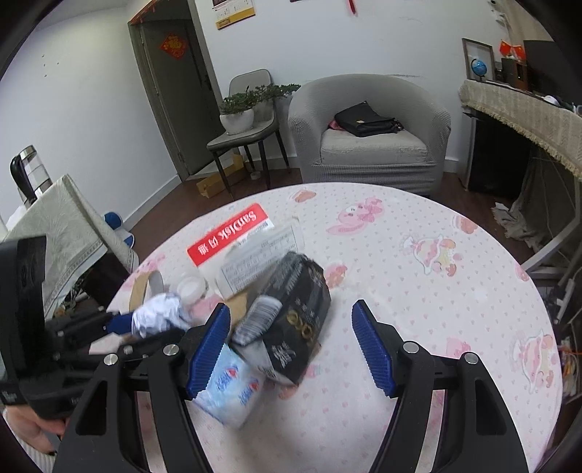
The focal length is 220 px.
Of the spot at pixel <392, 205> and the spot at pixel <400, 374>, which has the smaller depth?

spot at pixel <400, 374>

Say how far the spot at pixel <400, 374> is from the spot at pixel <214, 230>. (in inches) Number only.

6.4

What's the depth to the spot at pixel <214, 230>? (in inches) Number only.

6.9

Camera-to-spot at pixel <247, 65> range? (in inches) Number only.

46.8

